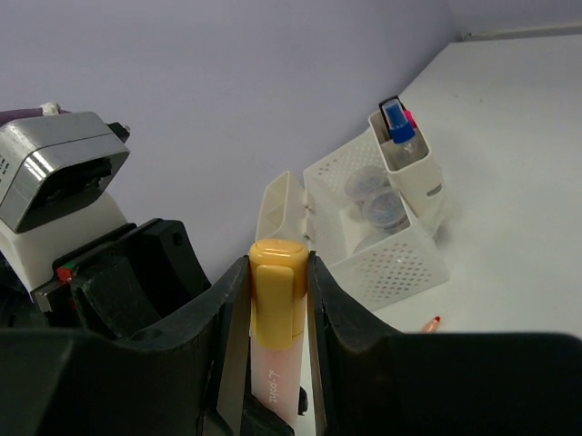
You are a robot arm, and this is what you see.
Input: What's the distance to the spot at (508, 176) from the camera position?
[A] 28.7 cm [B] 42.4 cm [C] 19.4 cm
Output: B
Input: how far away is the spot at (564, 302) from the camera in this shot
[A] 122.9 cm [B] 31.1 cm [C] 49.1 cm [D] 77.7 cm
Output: B
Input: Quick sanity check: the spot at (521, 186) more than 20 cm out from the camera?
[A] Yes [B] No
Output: A
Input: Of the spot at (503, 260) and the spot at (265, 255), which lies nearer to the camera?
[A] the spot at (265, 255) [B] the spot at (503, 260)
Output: A
